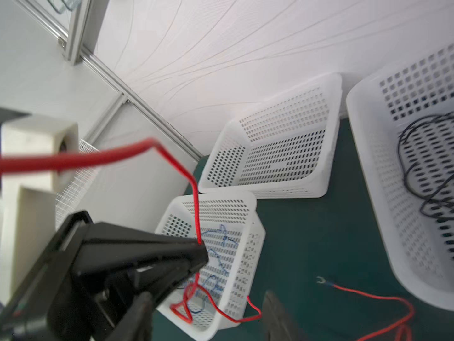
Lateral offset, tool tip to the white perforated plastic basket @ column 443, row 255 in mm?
Right by 294 millimetres
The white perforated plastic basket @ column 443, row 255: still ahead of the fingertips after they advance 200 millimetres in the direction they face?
No
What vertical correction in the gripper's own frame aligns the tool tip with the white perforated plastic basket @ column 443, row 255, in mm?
Down by 107 millimetres
